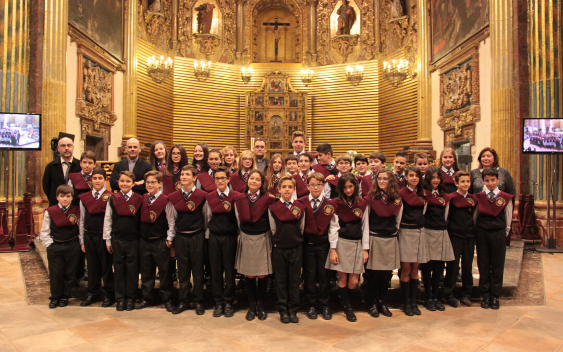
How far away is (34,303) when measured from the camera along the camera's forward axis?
414 centimetres

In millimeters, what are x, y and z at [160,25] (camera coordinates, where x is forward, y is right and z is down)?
(12836, -3730, -4621)

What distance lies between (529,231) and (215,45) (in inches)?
425

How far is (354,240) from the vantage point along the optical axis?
3.90 metres

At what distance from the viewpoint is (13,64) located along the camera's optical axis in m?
7.21

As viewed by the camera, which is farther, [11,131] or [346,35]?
[346,35]

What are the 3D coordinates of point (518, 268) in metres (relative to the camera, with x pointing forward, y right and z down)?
(5.07, 2.89, 1.12)

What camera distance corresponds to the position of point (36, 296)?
428cm

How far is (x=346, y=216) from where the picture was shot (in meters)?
3.89

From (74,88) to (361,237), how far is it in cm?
746

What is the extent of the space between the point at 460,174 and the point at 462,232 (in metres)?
0.59

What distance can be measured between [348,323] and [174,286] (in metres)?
1.97

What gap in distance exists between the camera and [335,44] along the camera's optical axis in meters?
14.0

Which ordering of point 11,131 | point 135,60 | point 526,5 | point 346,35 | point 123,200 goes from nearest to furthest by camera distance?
point 123,200
point 11,131
point 526,5
point 135,60
point 346,35

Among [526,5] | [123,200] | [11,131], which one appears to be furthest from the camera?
[526,5]

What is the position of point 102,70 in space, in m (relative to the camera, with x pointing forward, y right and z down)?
(10.20, -4.37, -2.58)

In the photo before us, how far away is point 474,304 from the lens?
168 inches

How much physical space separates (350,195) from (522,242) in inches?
177

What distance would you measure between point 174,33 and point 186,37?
394 mm

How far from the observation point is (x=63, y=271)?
13.8ft

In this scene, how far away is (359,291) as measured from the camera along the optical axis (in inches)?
177

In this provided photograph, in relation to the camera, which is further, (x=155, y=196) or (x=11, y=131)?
(x=11, y=131)

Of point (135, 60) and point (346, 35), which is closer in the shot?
point (135, 60)
